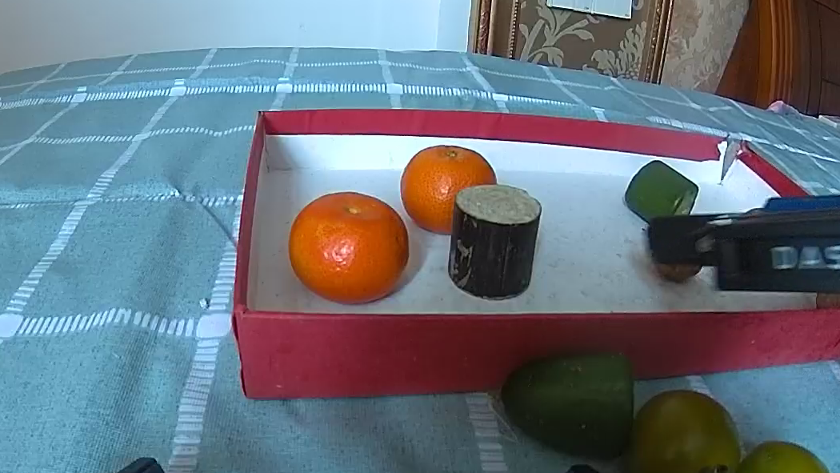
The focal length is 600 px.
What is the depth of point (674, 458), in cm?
14.2
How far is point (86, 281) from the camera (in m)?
0.23
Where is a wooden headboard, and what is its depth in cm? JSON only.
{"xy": [822, 43], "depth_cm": 93.1}
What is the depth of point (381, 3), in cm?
80.8
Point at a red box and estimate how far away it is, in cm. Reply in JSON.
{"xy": [596, 296], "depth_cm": 23.9}
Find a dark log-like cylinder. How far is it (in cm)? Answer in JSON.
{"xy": [494, 220], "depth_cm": 21.2}
